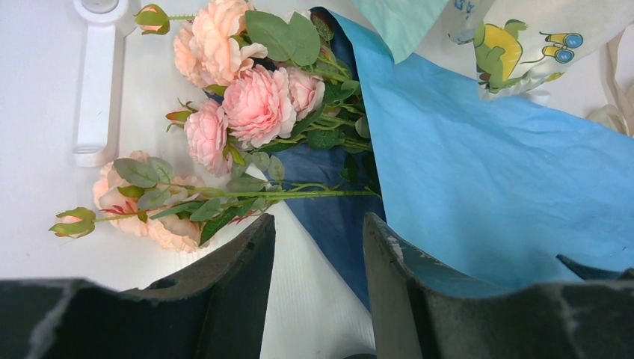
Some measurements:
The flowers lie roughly 0.160 metres from the fingertips.
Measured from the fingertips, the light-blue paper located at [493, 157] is 0.296 metres away.
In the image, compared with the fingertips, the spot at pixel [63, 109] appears higher.
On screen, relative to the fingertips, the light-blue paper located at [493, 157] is higher.
